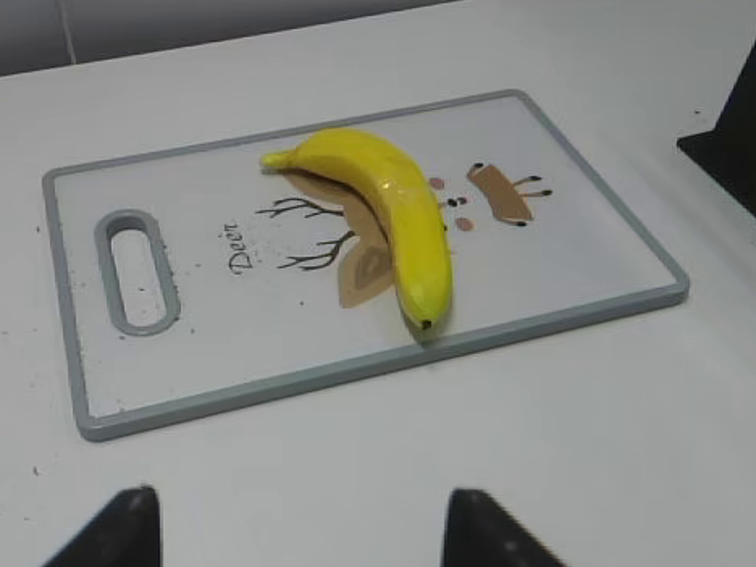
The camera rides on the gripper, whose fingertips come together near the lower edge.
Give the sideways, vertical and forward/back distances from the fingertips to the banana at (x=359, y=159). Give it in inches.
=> 1.6 to the right, 0.1 up and 16.3 forward
